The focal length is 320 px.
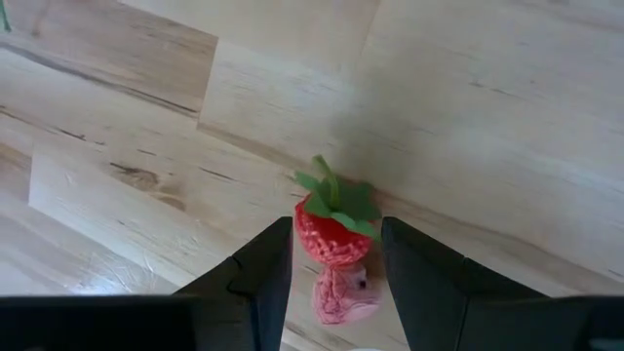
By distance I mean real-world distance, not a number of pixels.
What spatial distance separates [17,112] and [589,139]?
0.271 meters

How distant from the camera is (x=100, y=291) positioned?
0.610 feet

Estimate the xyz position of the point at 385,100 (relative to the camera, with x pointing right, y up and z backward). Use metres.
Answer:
(0.027, 0.030, -0.122)

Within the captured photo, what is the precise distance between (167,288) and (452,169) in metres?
0.156

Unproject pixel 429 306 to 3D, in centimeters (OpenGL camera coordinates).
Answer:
(2.7, -3.0, -7.4)

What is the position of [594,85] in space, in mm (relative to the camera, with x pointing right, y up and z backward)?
(93, 31, -104)

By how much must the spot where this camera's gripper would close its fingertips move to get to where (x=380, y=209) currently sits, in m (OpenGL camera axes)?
(0.017, 0.006, -0.022)

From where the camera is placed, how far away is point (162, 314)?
0.035 metres

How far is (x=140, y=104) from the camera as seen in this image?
0.499ft

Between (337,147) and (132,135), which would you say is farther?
(132,135)

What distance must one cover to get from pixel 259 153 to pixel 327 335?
92mm

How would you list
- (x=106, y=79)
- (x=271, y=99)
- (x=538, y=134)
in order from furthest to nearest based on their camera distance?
(x=106, y=79), (x=271, y=99), (x=538, y=134)

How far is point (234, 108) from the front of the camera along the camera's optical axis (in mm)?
140

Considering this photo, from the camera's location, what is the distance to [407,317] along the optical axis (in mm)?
86

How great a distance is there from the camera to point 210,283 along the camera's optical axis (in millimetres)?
62

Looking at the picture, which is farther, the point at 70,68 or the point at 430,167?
the point at 70,68

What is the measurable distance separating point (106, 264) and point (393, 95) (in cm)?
18.1

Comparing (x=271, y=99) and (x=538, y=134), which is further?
(x=271, y=99)

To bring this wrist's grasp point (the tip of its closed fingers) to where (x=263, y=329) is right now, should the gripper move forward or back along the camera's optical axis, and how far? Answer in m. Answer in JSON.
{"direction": "back", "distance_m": 0.043}

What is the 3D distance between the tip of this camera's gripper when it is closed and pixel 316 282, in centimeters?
3.9

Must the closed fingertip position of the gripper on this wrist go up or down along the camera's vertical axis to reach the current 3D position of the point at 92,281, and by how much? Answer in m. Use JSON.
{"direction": "down", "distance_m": 0.042}

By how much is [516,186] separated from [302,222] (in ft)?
0.264

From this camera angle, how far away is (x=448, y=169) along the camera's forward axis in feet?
0.399

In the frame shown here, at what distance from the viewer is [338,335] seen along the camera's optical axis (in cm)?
14.9

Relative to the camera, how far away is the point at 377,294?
0.439 feet

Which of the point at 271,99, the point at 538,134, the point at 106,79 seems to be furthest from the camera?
the point at 106,79

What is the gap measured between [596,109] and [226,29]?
0.141 meters
